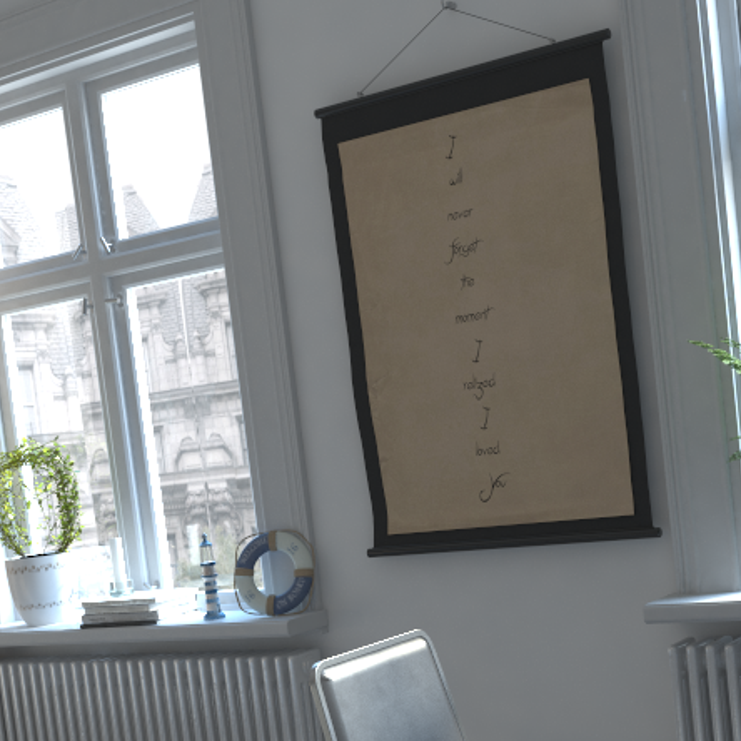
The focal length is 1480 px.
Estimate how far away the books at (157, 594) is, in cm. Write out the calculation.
Opposite edges: (79, 600), (204, 598)
Physical span ≈ 35.8 cm
Span in the image = √((204 − 79)² + (600 − 598)²) = 125 px
Depth = focal length × physical span / span in the image = 1480 × 35.8 / 125 = 423.9 cm
